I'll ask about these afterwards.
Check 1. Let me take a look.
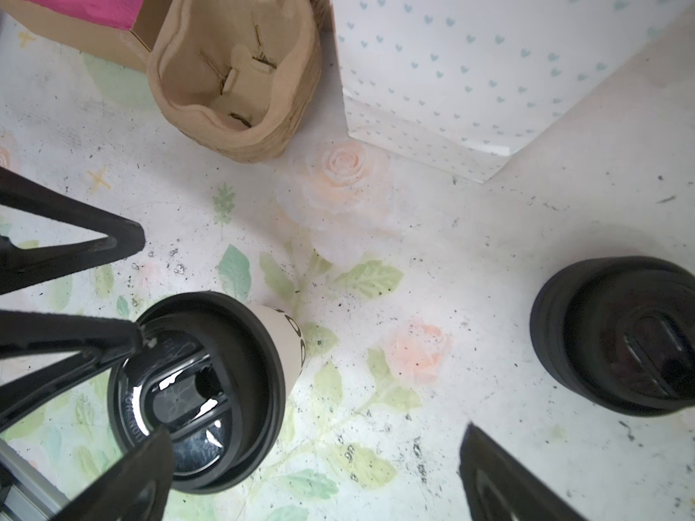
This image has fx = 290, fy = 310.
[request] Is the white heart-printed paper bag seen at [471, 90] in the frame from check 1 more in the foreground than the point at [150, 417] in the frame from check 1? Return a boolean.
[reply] false
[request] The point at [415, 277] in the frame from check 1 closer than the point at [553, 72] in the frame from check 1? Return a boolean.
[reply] false
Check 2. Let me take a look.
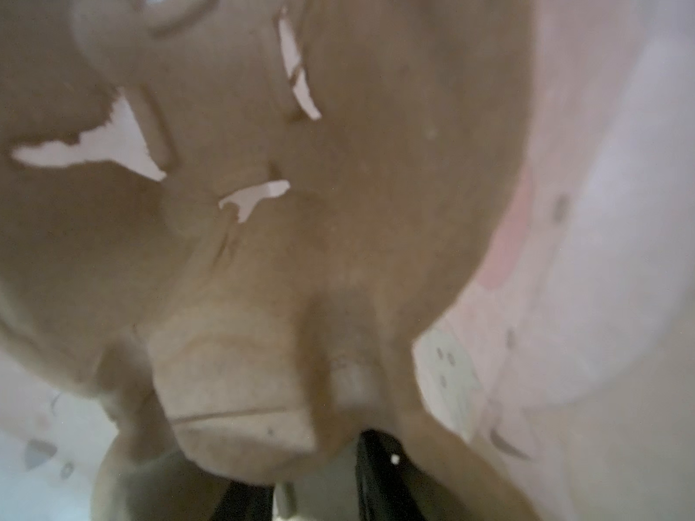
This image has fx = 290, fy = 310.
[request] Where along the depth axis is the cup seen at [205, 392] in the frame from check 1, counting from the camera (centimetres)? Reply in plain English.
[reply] Close to 11.6 cm.
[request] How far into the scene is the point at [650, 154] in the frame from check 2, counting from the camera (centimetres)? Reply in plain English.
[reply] Roughly 18.6 cm from the viewpoint.
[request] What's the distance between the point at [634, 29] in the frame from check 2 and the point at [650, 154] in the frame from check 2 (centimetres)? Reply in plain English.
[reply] ~7.7 cm
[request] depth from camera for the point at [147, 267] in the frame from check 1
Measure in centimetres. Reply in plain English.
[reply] Somewhere near 25.6 cm.
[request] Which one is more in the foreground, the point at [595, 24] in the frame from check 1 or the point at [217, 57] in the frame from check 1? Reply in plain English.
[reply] It's the point at [595, 24] in the frame from check 1.
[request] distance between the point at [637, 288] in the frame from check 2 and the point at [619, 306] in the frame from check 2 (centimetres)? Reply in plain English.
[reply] Roughly 1.4 cm.
